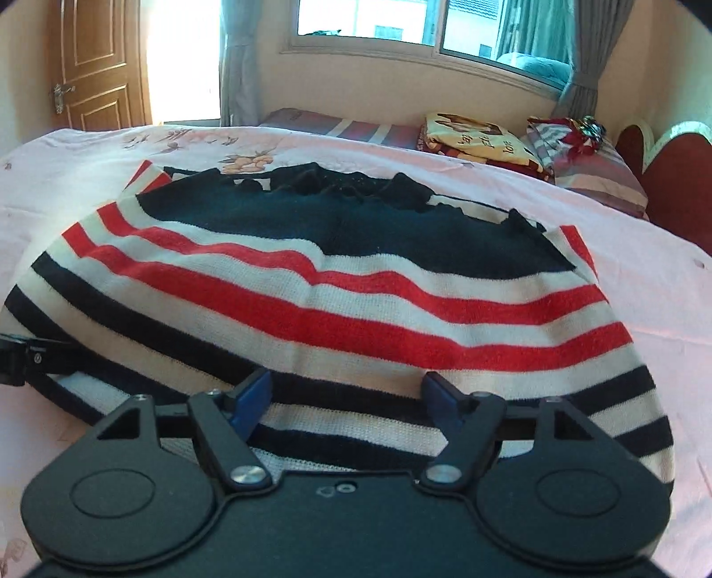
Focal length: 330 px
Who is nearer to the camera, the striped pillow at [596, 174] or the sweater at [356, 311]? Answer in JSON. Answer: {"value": "sweater"}
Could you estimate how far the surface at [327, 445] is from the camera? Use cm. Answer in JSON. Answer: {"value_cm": 13}
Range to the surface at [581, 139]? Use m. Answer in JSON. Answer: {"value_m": 0.95}
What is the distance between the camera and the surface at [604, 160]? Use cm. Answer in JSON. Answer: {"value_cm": 90}
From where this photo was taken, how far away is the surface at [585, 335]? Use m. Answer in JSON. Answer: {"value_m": 0.16}
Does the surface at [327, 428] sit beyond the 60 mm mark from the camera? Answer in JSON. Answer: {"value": true}
